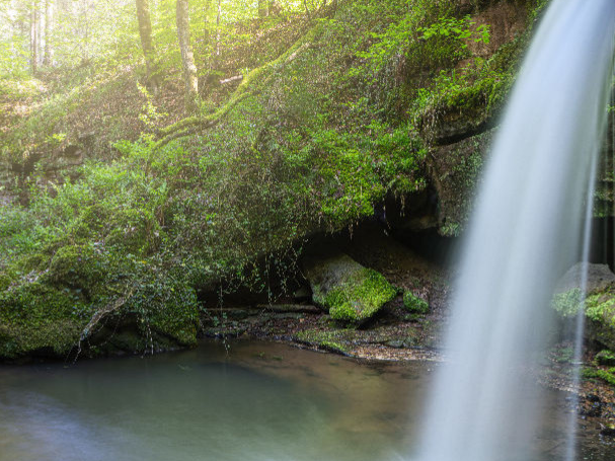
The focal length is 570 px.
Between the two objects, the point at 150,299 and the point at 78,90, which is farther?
the point at 78,90

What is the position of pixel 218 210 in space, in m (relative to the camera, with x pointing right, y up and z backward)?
(-1.85, 0.40, -11.61)

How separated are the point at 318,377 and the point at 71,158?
13.9m

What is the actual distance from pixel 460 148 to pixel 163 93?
11.8 meters

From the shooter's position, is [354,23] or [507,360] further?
[354,23]

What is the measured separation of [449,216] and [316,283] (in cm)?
305

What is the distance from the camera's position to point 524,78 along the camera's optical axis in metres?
9.01

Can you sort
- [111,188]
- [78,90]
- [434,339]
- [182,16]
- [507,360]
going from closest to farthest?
[507,360]
[434,339]
[111,188]
[182,16]
[78,90]

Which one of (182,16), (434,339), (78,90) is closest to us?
(434,339)

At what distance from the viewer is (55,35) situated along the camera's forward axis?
2252 centimetres

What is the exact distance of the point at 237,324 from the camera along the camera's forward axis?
11781mm

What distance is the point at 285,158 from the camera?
1157cm

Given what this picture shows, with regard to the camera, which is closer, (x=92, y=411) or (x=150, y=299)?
(x=92, y=411)

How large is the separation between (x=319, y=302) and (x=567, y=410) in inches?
223

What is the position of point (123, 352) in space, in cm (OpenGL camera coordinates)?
(-341, -225, -1017)

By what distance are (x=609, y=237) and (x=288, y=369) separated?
5.58 meters

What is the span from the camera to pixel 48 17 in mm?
32732

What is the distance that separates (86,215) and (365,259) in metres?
6.10

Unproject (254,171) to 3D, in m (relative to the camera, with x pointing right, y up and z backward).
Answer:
(-1.11, 1.18, -11.74)

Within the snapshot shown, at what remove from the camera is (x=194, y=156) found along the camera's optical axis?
12.8 meters

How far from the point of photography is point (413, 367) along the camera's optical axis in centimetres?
900

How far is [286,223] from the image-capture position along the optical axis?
37.4ft

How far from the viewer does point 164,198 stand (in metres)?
12.0
